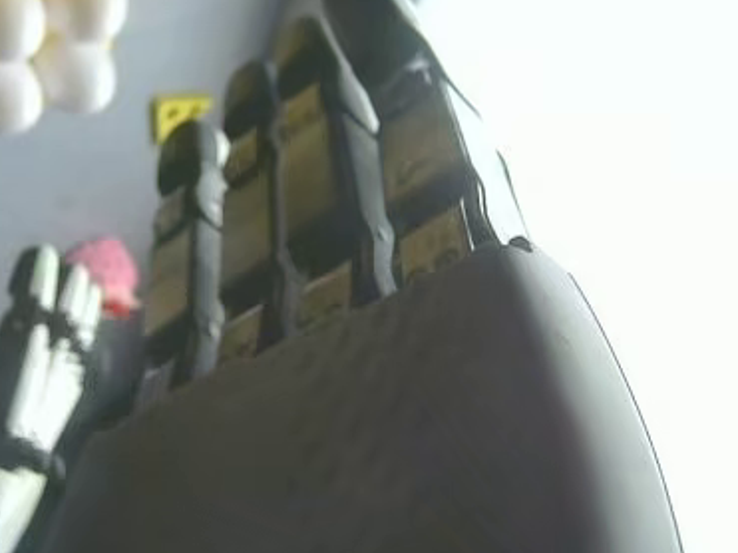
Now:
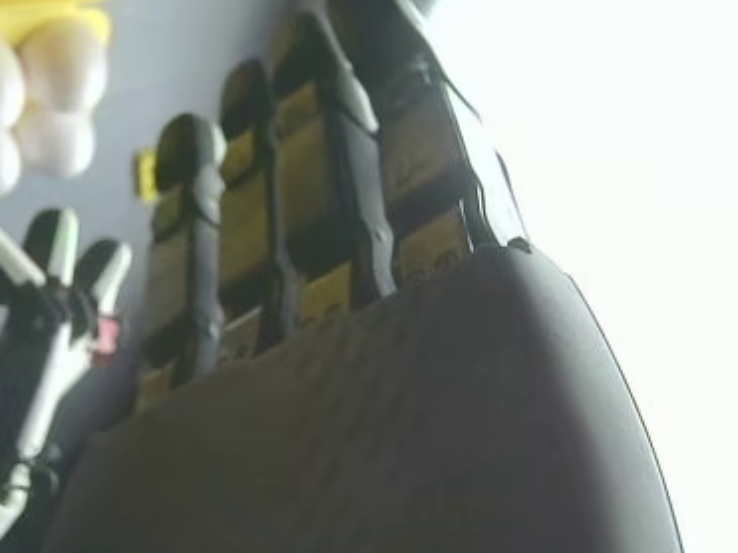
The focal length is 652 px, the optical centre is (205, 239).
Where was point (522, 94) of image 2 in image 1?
[551, 20]
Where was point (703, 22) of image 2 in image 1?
out of view
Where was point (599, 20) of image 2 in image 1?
out of view
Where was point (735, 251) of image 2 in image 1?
out of view
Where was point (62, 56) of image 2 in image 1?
out of view
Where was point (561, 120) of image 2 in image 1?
[592, 45]
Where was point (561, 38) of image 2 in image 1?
out of view
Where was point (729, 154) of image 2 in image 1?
out of view
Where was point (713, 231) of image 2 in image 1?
out of view
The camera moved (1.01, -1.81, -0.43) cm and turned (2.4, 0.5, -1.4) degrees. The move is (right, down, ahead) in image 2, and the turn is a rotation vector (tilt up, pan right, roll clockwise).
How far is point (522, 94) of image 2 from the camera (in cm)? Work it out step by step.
Match in image 1: (551, 20)
Lens distortion: small
Without the rotation = (551, 20) rotated by (-2.4, -0.5, 1.4) degrees = (544, 59)
Parallax in y = 59 - 94 = -35 px
Pixels from centre = 59 - 239 = -180 px
Depth = (focal length × move down - pixels from centre × move ahead) / parallax = (652 × (-1.81) - (-180) × (-0.43)) / (-35) = (-1180.12 - 77.4) / (-35) = -1257.52 / (-35) = 35.9 cm
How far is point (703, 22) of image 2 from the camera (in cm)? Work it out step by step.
Match in image 1: out of view, so can't triangulate
Depth by eye ≈ 28.4 cm
